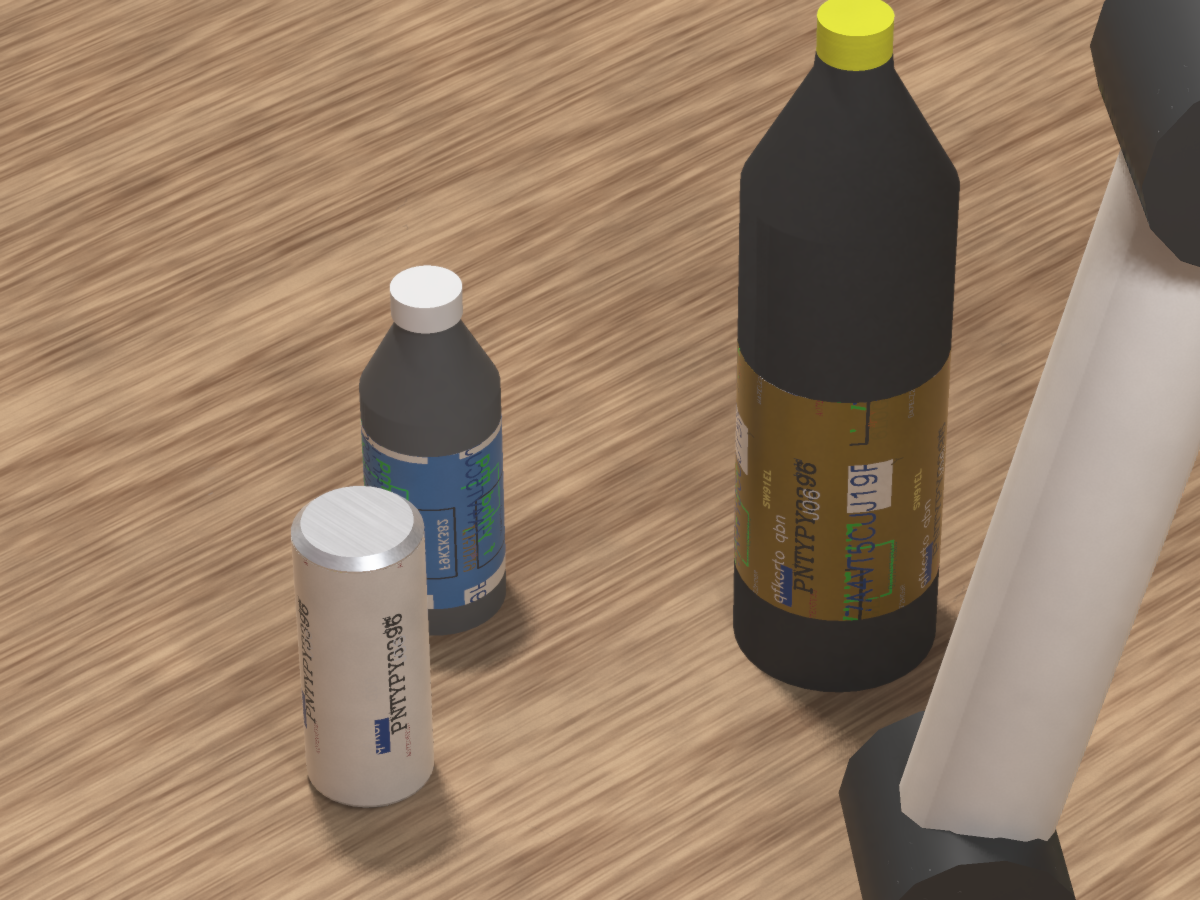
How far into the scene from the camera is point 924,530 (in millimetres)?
1773

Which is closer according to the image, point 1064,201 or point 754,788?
point 754,788

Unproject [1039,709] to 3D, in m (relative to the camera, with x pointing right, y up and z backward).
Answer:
(0.146, -0.086, -1.413)

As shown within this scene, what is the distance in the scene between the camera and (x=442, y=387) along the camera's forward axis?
5.789 ft

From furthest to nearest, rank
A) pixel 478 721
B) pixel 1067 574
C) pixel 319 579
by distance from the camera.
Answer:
pixel 478 721 > pixel 319 579 > pixel 1067 574

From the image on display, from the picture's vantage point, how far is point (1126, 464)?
135.3cm

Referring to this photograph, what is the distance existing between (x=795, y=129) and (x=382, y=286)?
0.418 m

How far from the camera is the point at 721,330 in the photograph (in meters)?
2.011

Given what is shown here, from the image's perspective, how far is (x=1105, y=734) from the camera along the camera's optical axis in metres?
1.784

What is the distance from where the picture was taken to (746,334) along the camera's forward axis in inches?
67.87

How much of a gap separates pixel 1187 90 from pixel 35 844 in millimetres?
680

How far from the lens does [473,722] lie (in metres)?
1.793

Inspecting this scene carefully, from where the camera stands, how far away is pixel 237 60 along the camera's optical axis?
7.214ft

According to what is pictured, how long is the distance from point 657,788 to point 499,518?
14.4cm

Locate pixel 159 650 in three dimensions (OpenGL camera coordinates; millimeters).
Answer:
(-190, -86, -1831)

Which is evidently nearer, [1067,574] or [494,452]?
[1067,574]

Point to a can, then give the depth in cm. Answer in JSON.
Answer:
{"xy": [363, 645], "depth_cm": 169.2}

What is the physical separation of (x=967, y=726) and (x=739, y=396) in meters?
0.350
